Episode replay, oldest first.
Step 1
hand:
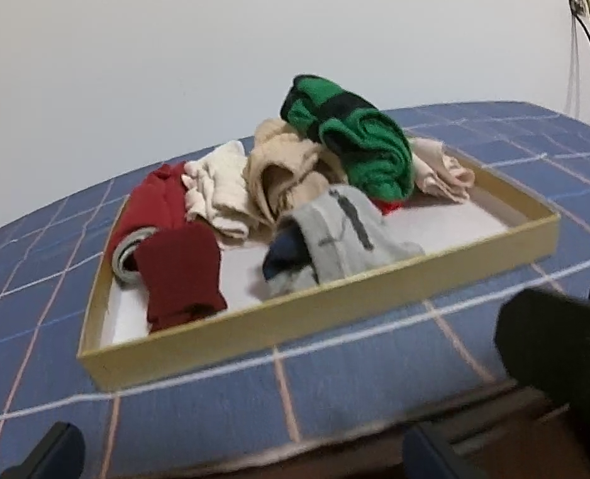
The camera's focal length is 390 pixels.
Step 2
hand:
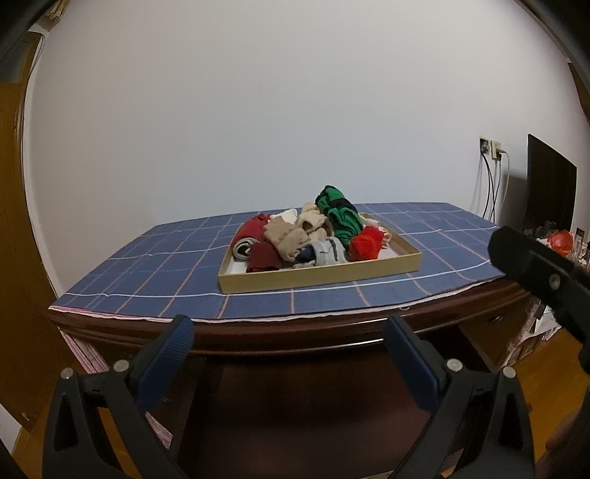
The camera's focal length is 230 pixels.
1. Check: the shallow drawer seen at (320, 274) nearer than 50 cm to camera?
Yes
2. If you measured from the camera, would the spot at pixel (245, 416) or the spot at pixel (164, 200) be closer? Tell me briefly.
That's the spot at pixel (245, 416).
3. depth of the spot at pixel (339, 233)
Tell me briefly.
The camera is 36.9 cm from the spot at pixel (339, 233).
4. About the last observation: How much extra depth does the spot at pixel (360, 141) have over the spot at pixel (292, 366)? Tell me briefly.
The spot at pixel (360, 141) is 36.8 cm farther back.
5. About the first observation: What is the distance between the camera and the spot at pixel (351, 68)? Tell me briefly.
Maybe 62.5 cm.
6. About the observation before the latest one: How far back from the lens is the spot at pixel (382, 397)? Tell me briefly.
It's about 16.5 cm away.
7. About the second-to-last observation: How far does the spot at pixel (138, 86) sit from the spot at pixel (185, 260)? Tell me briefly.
I get 44.8 cm.
